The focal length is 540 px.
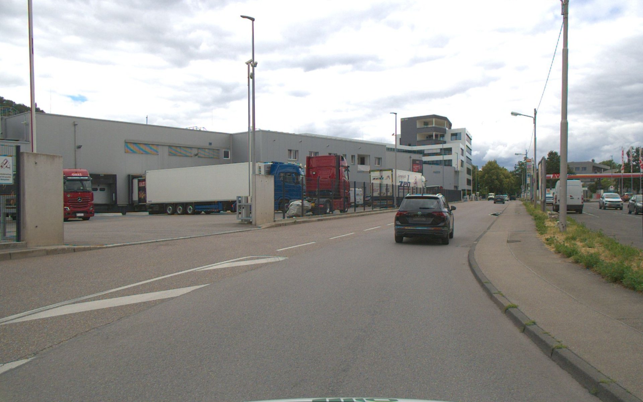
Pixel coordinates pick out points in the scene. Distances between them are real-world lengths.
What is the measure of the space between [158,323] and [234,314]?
0.98 metres

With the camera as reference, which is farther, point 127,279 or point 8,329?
point 127,279

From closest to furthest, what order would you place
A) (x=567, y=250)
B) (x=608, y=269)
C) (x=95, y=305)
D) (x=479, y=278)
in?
1. (x=95, y=305)
2. (x=608, y=269)
3. (x=479, y=278)
4. (x=567, y=250)

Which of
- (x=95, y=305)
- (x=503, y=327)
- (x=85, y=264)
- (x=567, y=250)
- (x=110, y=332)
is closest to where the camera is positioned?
(x=110, y=332)

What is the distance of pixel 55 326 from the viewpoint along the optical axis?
6.12 metres

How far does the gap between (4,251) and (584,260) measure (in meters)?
11.8

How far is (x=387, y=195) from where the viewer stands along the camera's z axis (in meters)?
48.3

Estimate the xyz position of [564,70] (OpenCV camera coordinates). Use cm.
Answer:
(804, -412, 1830)

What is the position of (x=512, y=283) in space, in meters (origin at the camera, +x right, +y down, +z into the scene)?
(3.04, 1.34, 8.83)

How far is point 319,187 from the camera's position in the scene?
3188cm

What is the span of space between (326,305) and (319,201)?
2443 centimetres

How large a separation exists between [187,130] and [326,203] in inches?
1622

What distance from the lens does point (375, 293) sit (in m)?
8.51

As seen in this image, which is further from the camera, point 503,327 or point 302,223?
point 302,223

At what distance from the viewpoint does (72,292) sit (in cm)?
812

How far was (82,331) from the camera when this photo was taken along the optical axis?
5985 mm

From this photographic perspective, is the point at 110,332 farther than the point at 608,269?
No

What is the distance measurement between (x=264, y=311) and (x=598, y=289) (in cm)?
501

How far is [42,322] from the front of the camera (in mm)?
6275

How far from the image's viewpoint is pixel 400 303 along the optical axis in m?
7.84

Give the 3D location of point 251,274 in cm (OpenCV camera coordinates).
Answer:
(-147, 143, 1052)

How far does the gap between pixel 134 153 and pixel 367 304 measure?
6059 cm

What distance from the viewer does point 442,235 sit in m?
17.1
